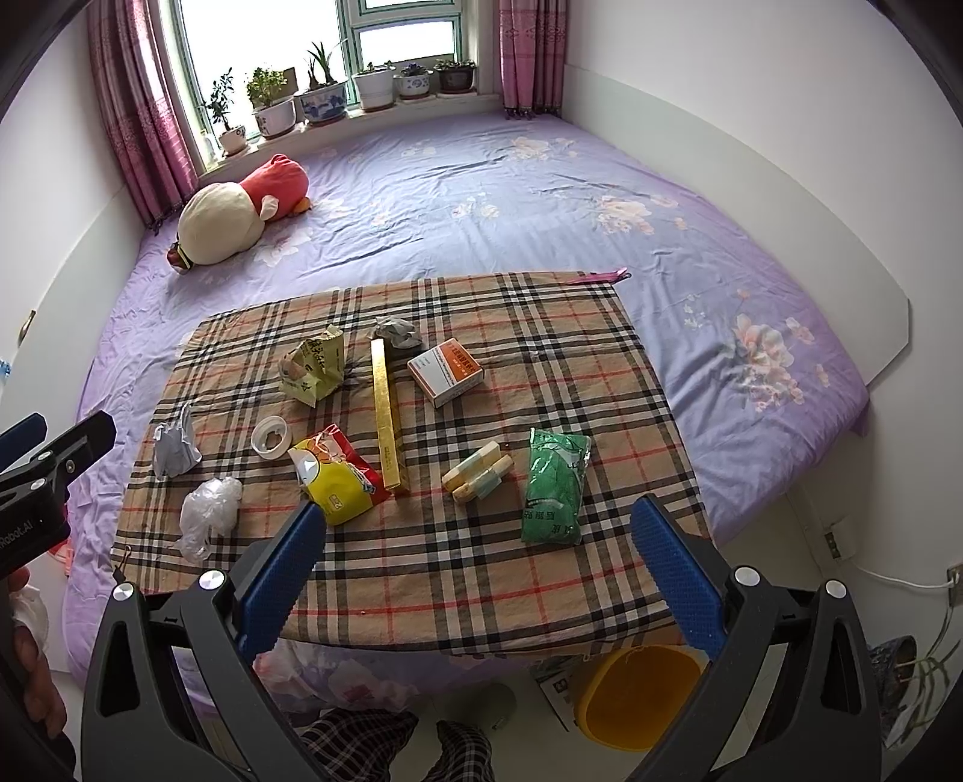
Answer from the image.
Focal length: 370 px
Starting from the centre of the picture, which direction leads away from the yellow tub at 630,693, left or right? Answer in JSON. Answer: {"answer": "left"}
Starting at the middle of the photo, does the path to the yellow tub at 630,693 head away from or towards the right border? Answer in JSON. Answer: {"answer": "towards"}
